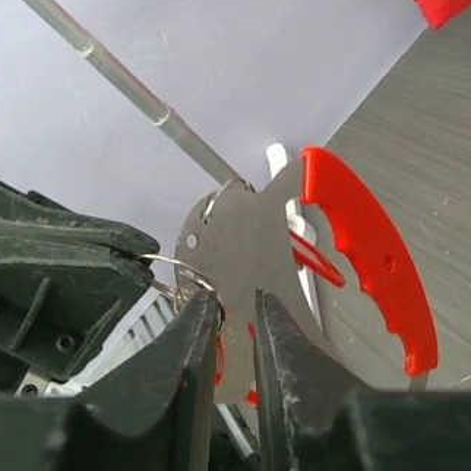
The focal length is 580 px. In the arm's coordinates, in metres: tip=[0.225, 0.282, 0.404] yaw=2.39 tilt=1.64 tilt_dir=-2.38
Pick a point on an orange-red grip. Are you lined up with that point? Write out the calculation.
Orange-red grip: pixel (369, 239)
Spot straight below the gripper: right of the image
Error right in the image ~ 0.022 m, after correcting for the viewing angle (in raw pixels, the point is left of the landing spot)
Error up in the image ~ 0.044 m
Image right, in the arm's axes = (cos(yaw), sin(yaw)) = (cos(2.39), sin(2.39)) = (-0.731, 0.683)
Image up, in the arm's axes = (-sin(yaw), cos(yaw)) = (-0.683, -0.731)
Move = error right * image right + error up * image up = 0.022 * (-0.731, 0.683) + 0.044 * (-0.683, -0.731) = (-0.046, -0.017) m
New position = tip + move = (0.225, 0.282) + (-0.046, -0.017) = (0.179, 0.265) m
Length of the move = sqrt((-0.046)**2 + (-0.017)**2) = 0.049 m
Lined up (within 0.02 m)? 0.049 >= 0.02, so no
